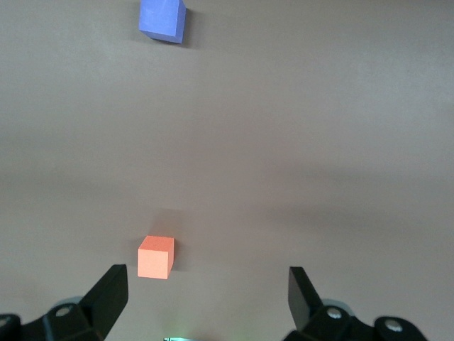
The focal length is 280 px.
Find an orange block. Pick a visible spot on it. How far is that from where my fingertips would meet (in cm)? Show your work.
Where the fingertips would meet: at (210, 271), depth ≈ 16.4 cm
Orange block: at (156, 257), depth ≈ 54.6 cm
Ahead = object depth − fingertip depth = 54.6 − 16.4 = 38.2 cm
Right of the fingertips ≈ -13.3 cm
Down from the fingertips ≈ 11.1 cm
Total distance = √(ahead² + right² + down²) = √(38.2² + (-13.3)² + 11.1²) = 41.9 cm
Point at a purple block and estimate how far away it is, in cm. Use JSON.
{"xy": [162, 19], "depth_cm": 43.2}
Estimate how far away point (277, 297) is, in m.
0.632
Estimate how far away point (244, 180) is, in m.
0.560
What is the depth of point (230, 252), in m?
0.604
